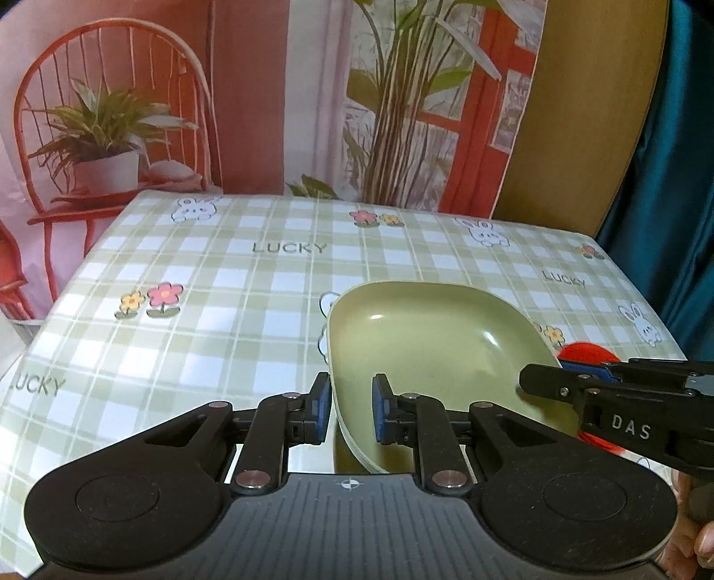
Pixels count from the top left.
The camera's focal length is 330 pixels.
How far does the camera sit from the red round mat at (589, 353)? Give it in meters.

Its depth is about 0.264 m.

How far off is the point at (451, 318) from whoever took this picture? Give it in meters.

About 0.224 m from the camera.

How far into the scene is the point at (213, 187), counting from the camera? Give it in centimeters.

The camera is 54.2 cm from the point at (213, 187).

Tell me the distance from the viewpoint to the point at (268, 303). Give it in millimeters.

It's 338 mm away.

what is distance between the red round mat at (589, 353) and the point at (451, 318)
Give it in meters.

Best guess: 0.177 m.

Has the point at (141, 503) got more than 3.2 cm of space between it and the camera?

Yes.

